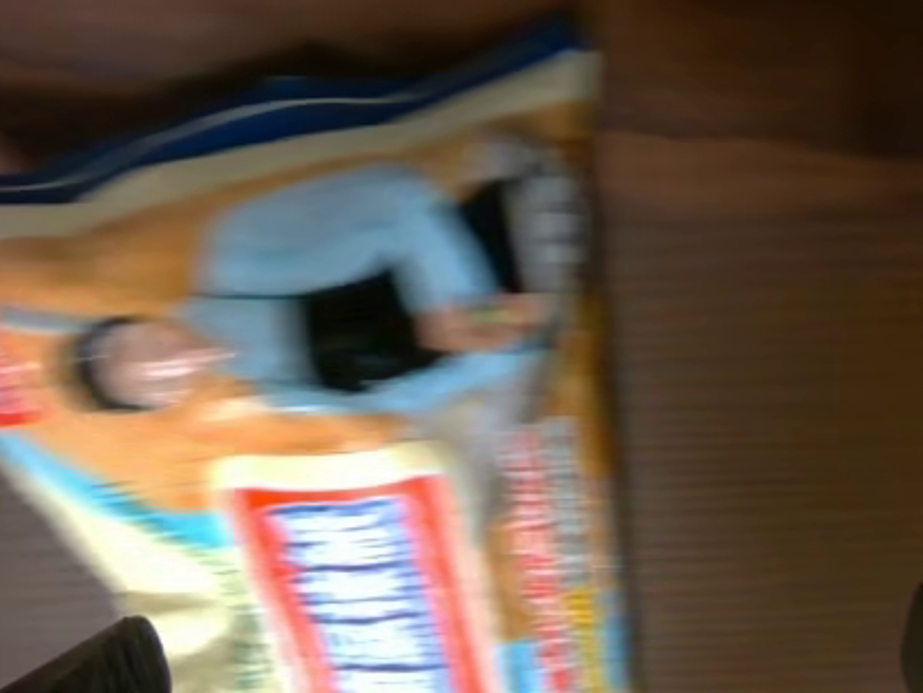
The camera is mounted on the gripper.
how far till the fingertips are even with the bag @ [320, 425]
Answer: 4.5 cm.
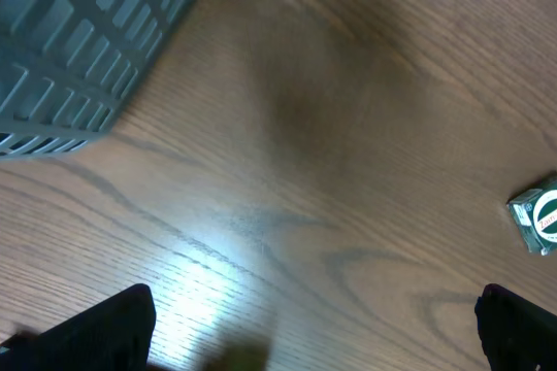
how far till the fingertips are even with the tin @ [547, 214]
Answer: 23.2 cm.
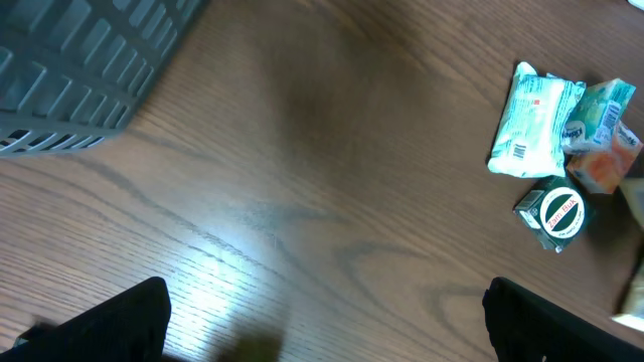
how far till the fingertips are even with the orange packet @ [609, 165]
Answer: 25.7 cm.
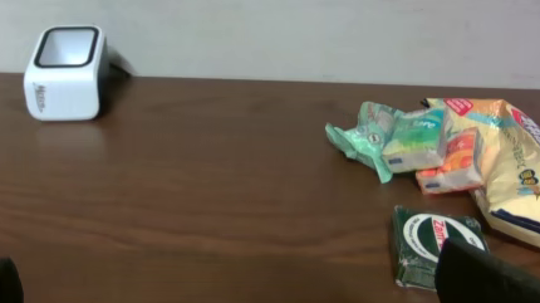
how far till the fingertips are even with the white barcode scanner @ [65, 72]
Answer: 39.5 cm.
